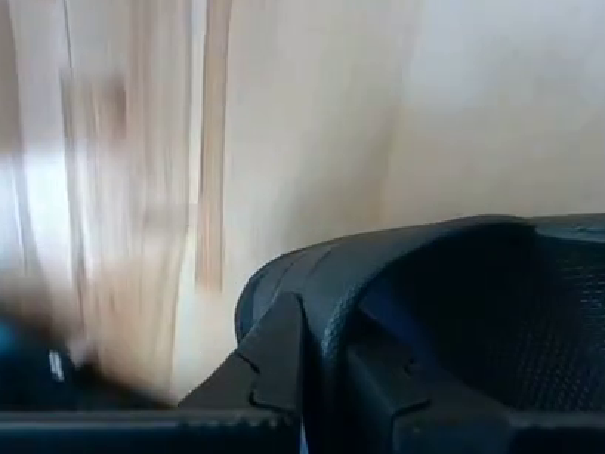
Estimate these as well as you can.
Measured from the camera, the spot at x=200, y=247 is 24 cm away.
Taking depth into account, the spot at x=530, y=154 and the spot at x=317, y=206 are 8 cm apart.
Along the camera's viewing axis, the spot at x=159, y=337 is 26 cm out.
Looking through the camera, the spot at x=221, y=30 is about 20 cm away.
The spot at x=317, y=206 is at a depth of 21 cm.
